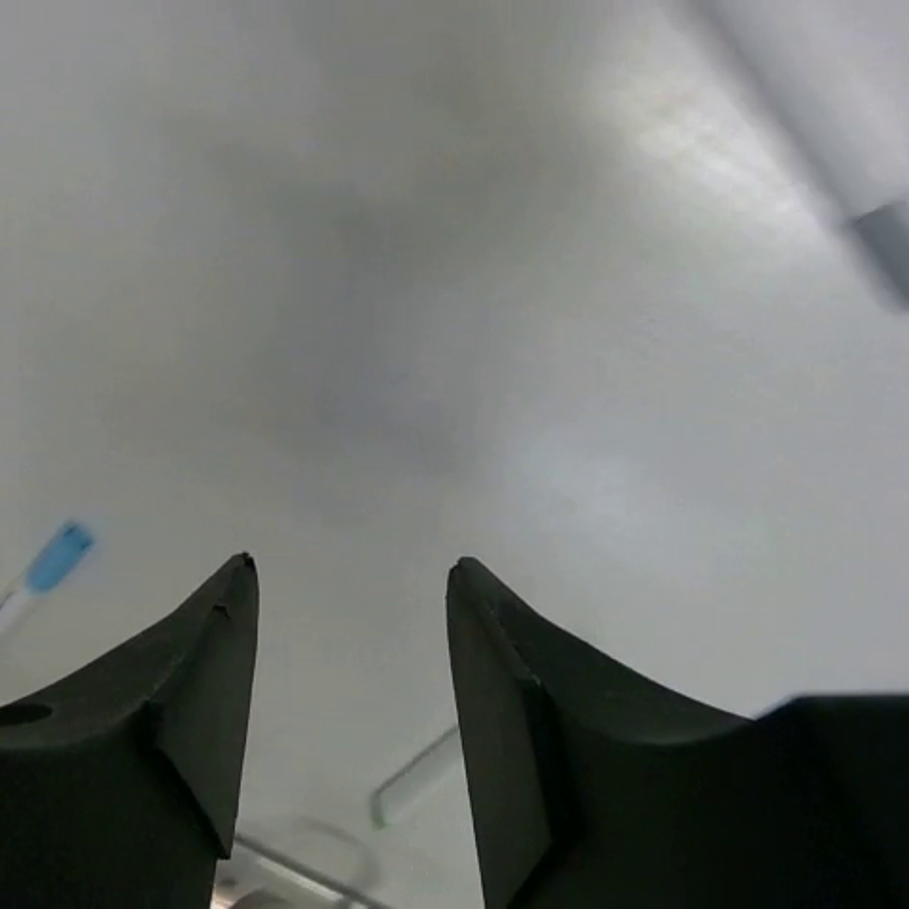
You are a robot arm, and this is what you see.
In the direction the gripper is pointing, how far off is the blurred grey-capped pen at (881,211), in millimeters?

Approx. 77 mm.

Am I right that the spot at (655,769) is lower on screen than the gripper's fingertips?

Yes.

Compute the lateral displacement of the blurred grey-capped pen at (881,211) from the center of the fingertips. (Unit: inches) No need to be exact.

Maybe 5 in right.

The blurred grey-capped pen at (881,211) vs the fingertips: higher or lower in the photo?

In the photo, the blurred grey-capped pen at (881,211) appears higher than the fingertips.

